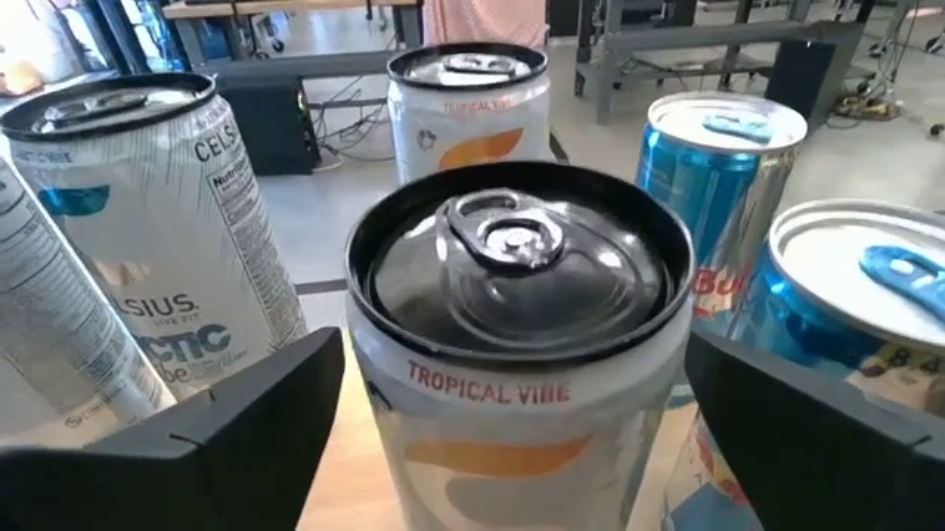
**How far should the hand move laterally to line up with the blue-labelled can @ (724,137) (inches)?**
Right 3 inches.

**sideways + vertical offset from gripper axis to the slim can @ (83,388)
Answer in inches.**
Left 7 inches, then down 2 inches.

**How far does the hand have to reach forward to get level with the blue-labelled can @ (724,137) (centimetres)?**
Approximately 7 centimetres.

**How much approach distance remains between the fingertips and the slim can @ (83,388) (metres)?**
Approximately 0.06 metres.

